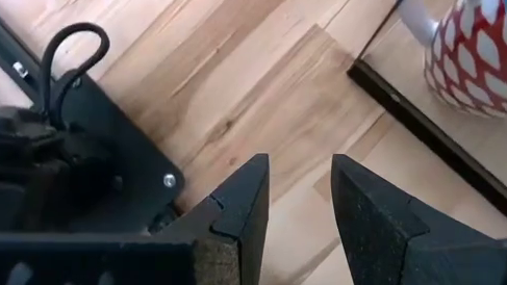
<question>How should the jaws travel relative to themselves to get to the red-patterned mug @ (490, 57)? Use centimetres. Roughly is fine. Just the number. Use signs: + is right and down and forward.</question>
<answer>(8, -3, 4)</answer>
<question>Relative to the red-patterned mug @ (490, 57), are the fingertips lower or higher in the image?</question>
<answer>lower</answer>
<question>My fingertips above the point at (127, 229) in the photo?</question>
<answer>yes</answer>
